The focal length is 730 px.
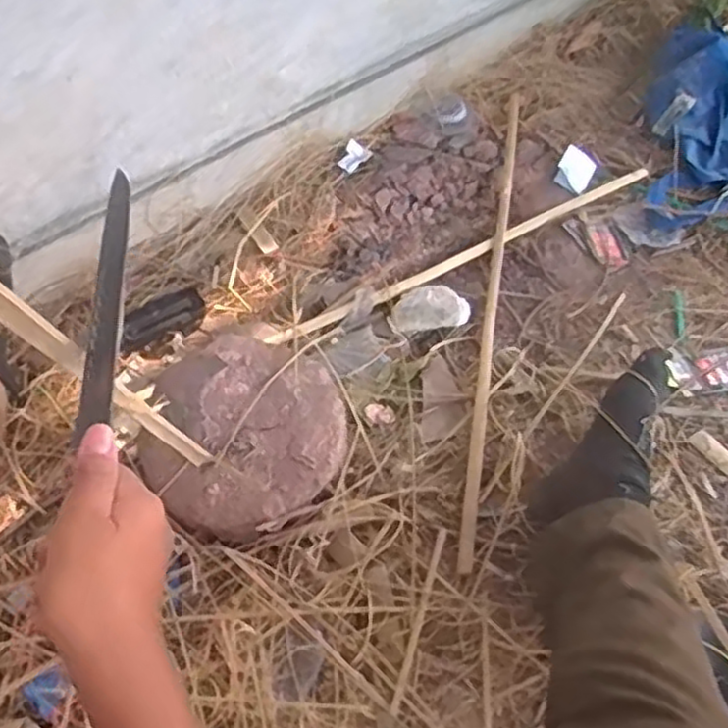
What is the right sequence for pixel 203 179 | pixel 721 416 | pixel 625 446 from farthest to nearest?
pixel 203 179 > pixel 721 416 > pixel 625 446

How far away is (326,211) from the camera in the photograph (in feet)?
3.46

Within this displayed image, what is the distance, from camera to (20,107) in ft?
2.52

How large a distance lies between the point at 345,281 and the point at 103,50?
395 mm

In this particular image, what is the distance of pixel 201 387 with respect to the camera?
30.27 inches

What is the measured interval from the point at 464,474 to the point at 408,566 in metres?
0.13

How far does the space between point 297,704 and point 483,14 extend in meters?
0.99

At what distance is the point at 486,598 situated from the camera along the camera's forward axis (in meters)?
0.75

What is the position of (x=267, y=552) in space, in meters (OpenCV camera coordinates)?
(-0.102, 0.199, 0.772)

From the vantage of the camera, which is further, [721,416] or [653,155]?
[653,155]

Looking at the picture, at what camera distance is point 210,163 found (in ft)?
3.22

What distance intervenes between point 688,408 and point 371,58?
0.64 m

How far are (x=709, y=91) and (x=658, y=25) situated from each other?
8.62 inches

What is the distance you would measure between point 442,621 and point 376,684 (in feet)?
0.29

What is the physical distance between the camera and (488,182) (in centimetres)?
111.2

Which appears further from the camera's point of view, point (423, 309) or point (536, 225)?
point (536, 225)

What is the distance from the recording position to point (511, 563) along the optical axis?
76.7cm

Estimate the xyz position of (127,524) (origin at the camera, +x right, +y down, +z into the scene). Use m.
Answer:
(-0.129, 0.088, 0.401)

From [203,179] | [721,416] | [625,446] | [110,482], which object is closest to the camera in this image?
[110,482]

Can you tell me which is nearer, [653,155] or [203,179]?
[203,179]

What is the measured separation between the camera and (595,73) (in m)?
1.23

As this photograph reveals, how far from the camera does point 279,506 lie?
2.444 feet

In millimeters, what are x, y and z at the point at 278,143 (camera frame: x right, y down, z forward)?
(-121, -311, 1036)
